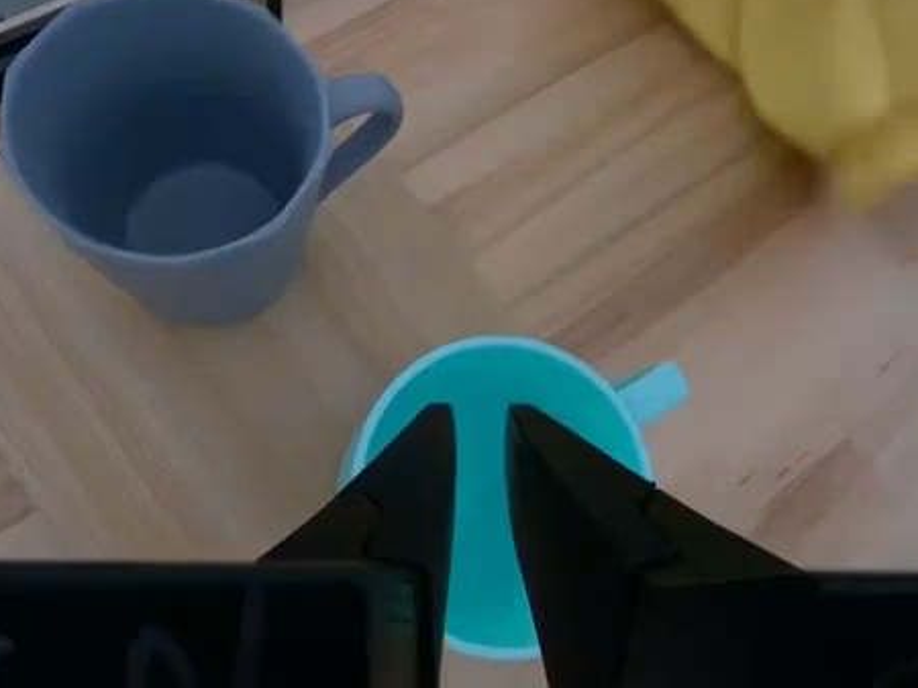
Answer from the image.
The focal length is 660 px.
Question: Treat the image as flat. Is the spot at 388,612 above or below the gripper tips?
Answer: Below.

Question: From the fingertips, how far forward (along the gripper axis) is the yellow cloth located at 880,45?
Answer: 0.267 metres.

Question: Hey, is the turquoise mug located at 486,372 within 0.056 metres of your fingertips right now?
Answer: No.

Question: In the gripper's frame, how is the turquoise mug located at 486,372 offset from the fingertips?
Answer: 0.010 metres to the right / 0.027 metres down / 0.090 metres forward.

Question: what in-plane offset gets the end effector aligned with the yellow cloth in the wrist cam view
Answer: 0.223 metres to the right / 0.076 metres up.

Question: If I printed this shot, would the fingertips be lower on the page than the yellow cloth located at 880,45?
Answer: Yes.

